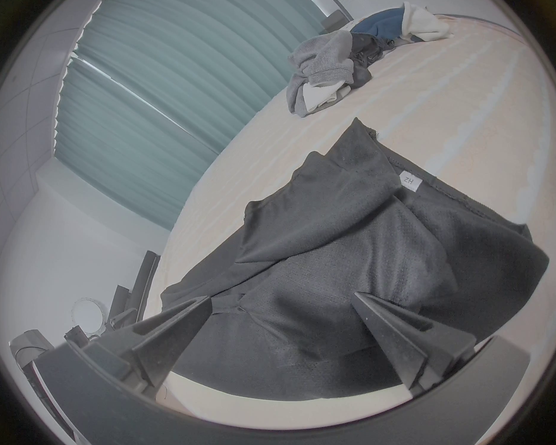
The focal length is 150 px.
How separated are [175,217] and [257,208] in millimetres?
2362

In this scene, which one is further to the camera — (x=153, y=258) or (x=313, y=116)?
(x=153, y=258)

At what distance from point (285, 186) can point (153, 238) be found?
2.627m

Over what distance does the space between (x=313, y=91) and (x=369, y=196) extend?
298 millimetres

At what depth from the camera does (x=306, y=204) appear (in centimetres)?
15.4

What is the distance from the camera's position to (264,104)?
3.946ft

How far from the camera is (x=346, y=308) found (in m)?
0.083

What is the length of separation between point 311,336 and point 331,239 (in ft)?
0.228

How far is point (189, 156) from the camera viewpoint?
1453mm

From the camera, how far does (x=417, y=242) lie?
7.1 cm

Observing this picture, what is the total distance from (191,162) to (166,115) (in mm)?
568

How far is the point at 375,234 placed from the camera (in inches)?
3.64

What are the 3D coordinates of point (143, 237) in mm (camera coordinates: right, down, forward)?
(-2003, 227, 1846)

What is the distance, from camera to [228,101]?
1137mm

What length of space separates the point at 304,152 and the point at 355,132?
103mm

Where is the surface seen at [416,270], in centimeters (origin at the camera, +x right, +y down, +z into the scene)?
(7.6, 2.7, 6.5)

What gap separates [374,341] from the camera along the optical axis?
6.4cm

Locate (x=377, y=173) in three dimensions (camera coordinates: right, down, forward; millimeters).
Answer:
(78, -38, 105)

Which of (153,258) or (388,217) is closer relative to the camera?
(388,217)

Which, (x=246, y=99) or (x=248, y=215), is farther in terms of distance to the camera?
(x=246, y=99)

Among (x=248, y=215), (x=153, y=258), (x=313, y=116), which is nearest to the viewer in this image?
(x=248, y=215)

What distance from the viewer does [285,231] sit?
0.154 metres

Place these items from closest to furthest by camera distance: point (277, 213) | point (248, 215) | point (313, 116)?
1. point (277, 213)
2. point (248, 215)
3. point (313, 116)
